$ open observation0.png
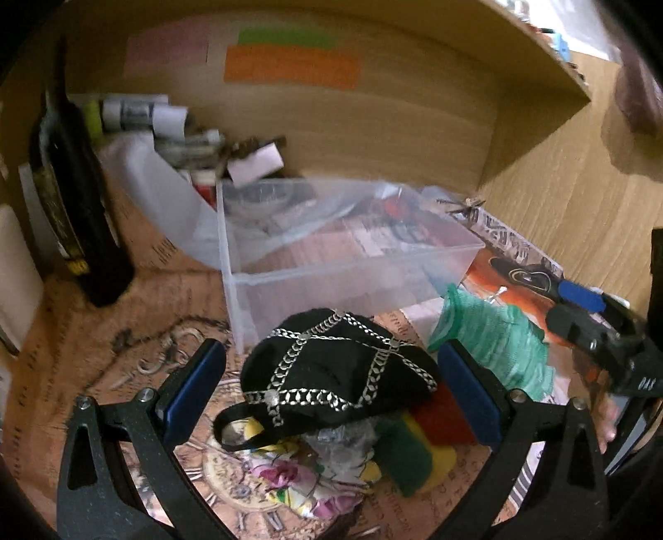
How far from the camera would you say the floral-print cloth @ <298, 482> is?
3.8in
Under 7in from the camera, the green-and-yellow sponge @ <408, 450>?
yes
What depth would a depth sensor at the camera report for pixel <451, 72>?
12.6in
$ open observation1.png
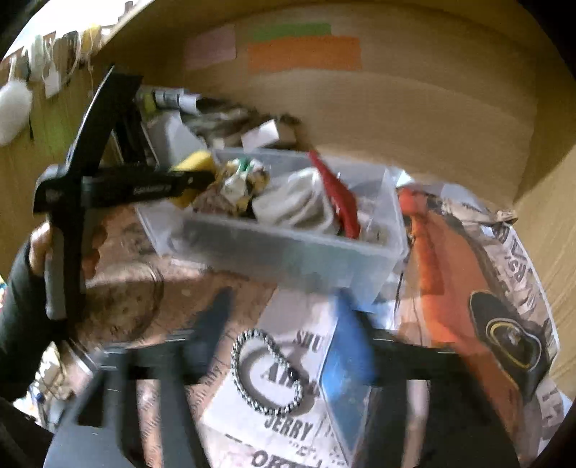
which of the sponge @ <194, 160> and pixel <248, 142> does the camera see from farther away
pixel <248, 142>
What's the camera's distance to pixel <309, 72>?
11.6in
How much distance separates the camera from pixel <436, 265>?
8.6in
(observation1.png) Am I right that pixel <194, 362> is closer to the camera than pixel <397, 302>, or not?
yes
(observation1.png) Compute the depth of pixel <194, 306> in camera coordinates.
7.6in
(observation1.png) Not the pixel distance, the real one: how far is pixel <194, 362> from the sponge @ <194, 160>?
8.2in
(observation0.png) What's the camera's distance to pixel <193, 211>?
10.5in
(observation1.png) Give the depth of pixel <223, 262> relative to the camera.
8.5in
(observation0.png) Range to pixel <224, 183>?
9.7in
